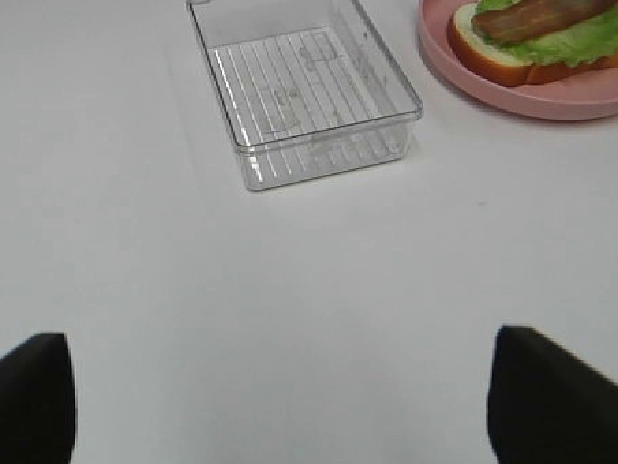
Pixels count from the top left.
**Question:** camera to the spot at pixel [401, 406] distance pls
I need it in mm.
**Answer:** 378

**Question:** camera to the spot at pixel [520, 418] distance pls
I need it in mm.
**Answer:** 111

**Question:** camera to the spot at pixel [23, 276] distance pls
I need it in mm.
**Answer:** 427

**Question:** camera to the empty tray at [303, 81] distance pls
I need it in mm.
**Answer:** 549

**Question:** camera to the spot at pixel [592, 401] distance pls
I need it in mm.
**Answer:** 93

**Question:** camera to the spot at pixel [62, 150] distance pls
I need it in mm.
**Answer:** 496

